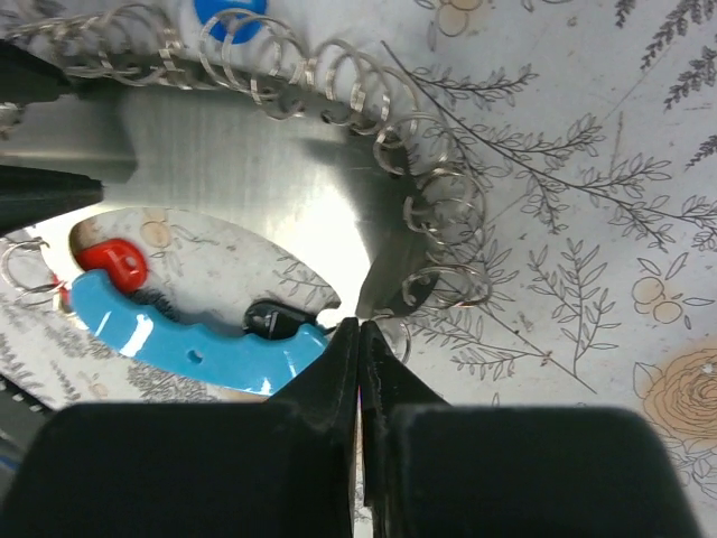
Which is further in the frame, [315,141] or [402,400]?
[315,141]

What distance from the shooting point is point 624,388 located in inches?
6.10

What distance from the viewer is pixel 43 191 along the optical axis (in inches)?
4.78

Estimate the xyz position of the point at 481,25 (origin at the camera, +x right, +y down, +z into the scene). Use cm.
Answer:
(3.2, -6.7, 11.7)

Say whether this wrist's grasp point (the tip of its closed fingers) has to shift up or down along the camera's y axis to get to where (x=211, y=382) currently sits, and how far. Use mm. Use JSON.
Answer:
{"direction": "down", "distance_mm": 27}

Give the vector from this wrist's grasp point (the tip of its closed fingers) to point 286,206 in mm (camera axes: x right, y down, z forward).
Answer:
(-25, -41, 0)

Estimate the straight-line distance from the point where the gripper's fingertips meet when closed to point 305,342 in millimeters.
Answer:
29

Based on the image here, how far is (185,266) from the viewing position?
6.82 inches

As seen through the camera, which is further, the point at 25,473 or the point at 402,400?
the point at 402,400

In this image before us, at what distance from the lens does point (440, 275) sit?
151 millimetres

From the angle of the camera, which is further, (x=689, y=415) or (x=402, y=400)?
(x=689, y=415)

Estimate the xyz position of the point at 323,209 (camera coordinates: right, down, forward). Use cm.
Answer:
(-1.3, -2.2, 14.7)

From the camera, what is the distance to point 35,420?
241mm

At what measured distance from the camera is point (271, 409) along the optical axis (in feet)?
0.111

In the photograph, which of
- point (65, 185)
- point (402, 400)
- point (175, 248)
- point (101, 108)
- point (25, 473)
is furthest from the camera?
point (175, 248)

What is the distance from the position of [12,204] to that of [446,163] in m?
0.123

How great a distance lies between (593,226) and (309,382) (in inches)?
3.92

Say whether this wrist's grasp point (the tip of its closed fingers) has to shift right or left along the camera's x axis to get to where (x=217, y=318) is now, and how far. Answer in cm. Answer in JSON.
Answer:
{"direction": "left", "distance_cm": 5.9}

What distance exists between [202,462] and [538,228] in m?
0.128

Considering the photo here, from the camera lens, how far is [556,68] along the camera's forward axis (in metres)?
0.118

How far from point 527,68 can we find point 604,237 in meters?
0.056

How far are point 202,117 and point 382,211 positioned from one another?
0.067 m

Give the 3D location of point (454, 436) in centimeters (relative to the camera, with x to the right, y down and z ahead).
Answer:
(0.7, 1.2, 3.2)

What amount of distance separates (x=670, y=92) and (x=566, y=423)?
0.120 meters

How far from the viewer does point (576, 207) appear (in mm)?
132

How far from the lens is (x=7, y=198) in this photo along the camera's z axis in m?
0.113

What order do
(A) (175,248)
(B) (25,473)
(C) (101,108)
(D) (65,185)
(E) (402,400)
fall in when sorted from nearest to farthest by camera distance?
(B) (25,473) → (E) (402,400) → (D) (65,185) → (C) (101,108) → (A) (175,248)
